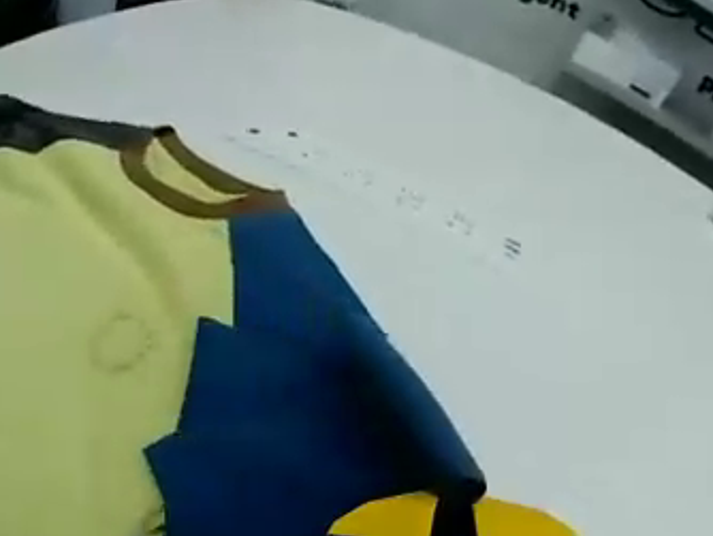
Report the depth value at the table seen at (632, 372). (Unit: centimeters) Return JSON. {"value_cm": 24.9}
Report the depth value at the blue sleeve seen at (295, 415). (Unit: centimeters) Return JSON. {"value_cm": 16.7}
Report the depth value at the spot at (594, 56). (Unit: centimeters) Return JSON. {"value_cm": 149.2}
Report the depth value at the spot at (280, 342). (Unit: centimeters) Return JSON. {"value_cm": 20.3}
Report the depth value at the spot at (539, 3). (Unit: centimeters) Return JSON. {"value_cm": 192.8}
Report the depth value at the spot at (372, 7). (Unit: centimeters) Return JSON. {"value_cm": 229.0}
